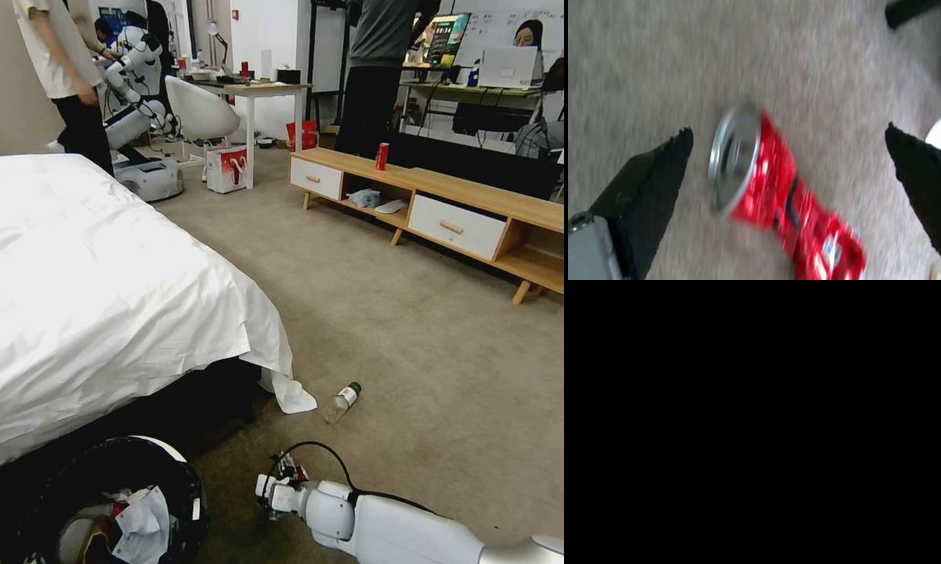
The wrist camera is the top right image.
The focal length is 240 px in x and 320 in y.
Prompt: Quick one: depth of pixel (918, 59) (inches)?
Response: About 11.6 in.

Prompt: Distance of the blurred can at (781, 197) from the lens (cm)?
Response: Roughly 18.7 cm.

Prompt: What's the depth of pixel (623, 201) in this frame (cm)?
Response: Roughly 7.6 cm from the viewpoint.

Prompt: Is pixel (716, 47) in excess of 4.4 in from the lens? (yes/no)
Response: yes

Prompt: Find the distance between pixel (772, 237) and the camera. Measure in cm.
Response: Close to 19.1 cm.

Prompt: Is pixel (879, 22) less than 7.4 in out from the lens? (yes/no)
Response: no

